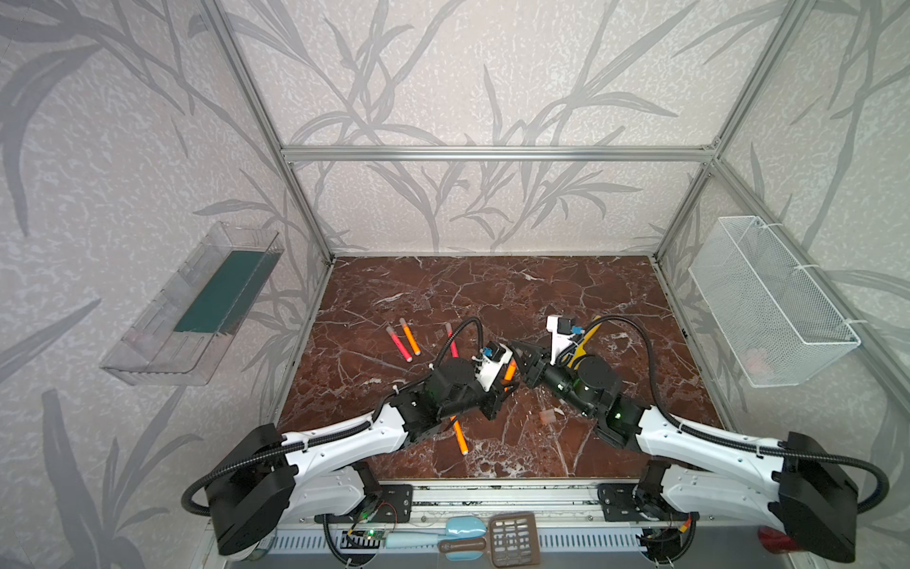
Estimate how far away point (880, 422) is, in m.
0.60
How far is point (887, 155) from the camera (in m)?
0.59
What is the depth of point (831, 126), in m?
0.68
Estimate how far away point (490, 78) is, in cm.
84.2
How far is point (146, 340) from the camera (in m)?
0.60
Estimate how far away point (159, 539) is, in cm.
62.6
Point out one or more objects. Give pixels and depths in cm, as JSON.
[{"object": "orange pen beside red", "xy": [403, 322], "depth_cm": 105.1}, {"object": "clear pen cap pair", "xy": [547, 417], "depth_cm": 86.8}, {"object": "brown slotted spatula", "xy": [512, 540], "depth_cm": 71.5}, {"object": "green circuit board", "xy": [351, 539], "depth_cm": 73.3}, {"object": "clear pen cap pair", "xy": [546, 418], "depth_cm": 86.9}, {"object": "white wire mesh basket", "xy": [783, 325], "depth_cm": 63.4}]
